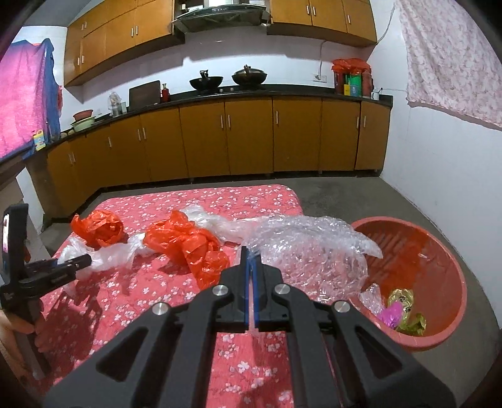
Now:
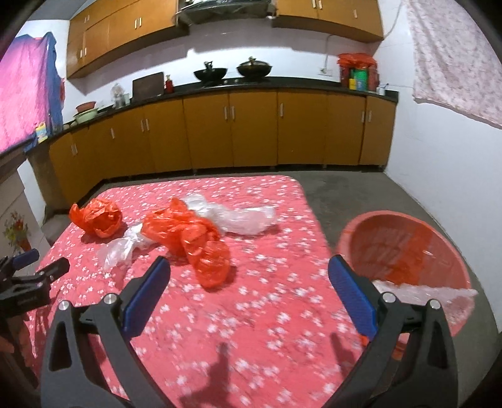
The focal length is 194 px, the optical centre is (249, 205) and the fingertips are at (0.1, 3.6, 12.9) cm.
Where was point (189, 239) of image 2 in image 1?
[190, 249]
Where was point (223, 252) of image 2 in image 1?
[223, 261]
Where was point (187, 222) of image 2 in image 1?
[188, 234]
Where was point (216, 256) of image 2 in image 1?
[216, 265]
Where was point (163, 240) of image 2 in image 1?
[165, 251]
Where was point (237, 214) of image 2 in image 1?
[235, 224]
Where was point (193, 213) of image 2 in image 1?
[193, 224]
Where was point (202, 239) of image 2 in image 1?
[203, 249]
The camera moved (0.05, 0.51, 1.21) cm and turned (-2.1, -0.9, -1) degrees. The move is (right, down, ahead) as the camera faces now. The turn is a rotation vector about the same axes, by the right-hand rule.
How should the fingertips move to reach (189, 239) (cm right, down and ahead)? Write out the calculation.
Same point in image 1: (190, 249)
Lens distortion: small
With the camera's turn undone = (190, 249) rotated by (2.1, 0.9, 1) degrees = (193, 240)
Disparity in x = 193 - 189 = 4 px, too small to triangulate
Depth by eye: about 20.5 cm
Right of the camera: about -6.6 cm
Down from the camera: about 3.8 cm
Offset = (right, down, depth) - fingertips = (-6.6, 3.8, 20.5) - (0.1, 3.6, 12.9) = (-6.7, 0.2, 7.6) cm
Between the fingers? no
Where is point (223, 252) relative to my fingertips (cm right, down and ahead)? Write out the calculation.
Same point in image 1: (223, 261)
Lens distortion: small
With the camera's turn undone = (223, 261) rotated by (2.1, 0.9, 1) degrees = (225, 253)
Disparity in x = 225 - 223 = 2 px, too small to triangulate
Depth by eye: about 21.3 cm
Right of the camera = (x - centre x) * depth / focal length = (223 - 249) * 21.3 / 194 = -2.9 cm
Down from the camera = (y - centre y) * depth / focal length = (252 - 205) * 21.3 / 194 = 5.2 cm
Offset = (right, down, depth) - fingertips = (-2.9, 5.2, 21.3) - (0.1, 3.6, 12.9) = (-3.0, 1.6, 8.4) cm
Between the fingers? no
